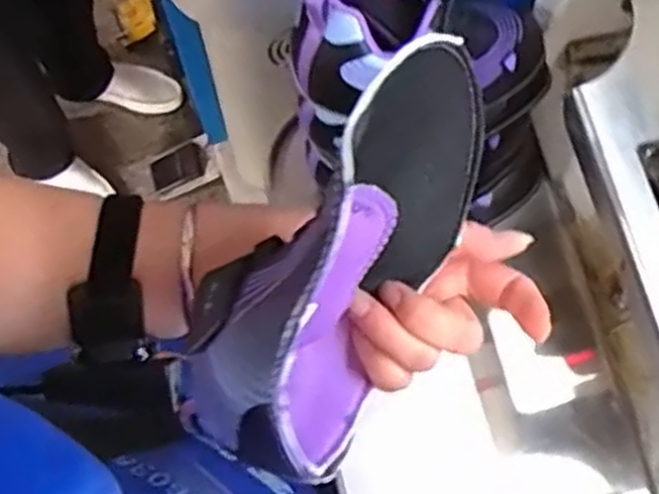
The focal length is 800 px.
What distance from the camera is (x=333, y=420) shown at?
381 millimetres

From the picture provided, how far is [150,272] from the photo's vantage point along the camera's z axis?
39.9cm

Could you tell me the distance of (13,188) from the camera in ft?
1.320

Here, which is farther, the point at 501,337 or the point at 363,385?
the point at 501,337

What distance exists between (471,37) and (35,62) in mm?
768

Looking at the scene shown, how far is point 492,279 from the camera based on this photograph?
1.303 feet

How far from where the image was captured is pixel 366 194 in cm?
33.8

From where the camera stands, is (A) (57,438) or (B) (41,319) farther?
(B) (41,319)

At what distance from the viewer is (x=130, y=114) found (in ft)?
5.079

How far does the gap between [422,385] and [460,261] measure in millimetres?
668

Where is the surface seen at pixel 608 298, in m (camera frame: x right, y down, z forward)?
(0.218, 0.041, 0.632)

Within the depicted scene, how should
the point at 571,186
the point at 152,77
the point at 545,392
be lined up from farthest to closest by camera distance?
the point at 152,77
the point at 545,392
the point at 571,186

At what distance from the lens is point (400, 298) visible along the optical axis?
1.249 ft

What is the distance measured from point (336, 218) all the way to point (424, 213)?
10.4cm

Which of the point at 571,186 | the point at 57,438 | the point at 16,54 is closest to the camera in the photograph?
the point at 57,438

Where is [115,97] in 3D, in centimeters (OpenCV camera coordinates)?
(-41.4, -29.0, 152.7)

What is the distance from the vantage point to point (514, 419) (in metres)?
0.795

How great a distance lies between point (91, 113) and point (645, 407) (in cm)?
123.0

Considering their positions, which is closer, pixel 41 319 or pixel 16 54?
pixel 41 319

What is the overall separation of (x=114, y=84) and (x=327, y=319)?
1.250 meters

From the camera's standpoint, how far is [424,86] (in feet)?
1.054

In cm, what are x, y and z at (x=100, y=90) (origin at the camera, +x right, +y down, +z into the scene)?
(-43.3, -29.7, 149.0)

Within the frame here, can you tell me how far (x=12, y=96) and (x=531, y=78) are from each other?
34.07 inches
